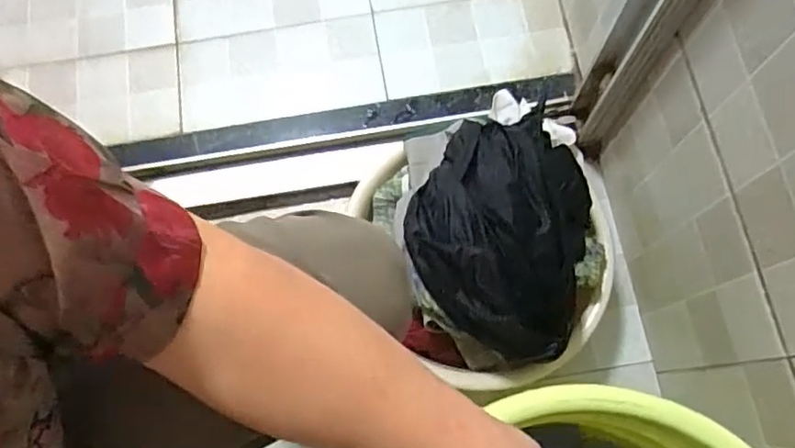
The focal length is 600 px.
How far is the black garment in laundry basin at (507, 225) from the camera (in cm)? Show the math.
Endpoints: (490, 120), (490, 367)
Physical size ~ 26.4 cm
Size in pixels = 367 - 120 = 247 px
Depth = focal length * physical size / size in pixels = 600 * 26.4 / 247 = 64.1 cm
